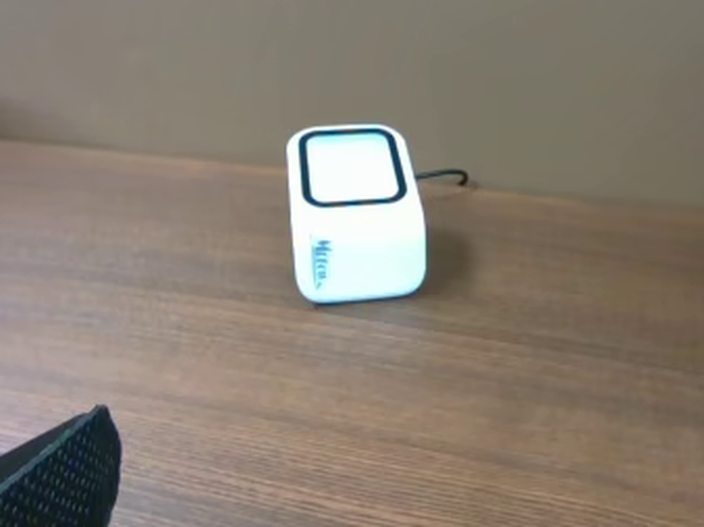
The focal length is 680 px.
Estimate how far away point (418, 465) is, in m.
0.339
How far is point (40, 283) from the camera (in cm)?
48.4
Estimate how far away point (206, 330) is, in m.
0.440
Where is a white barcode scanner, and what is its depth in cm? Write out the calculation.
Pixel: (356, 206)
Endpoints: (291, 217), (419, 208)
Size in pixels = sqrt((419 - 291)^2 + (217 - 208)^2) = 128 px
True size ≈ 8.8 cm
Depth = focal length * true size / size in pixels = 680 * 8.8 / 128 = 46.8 cm
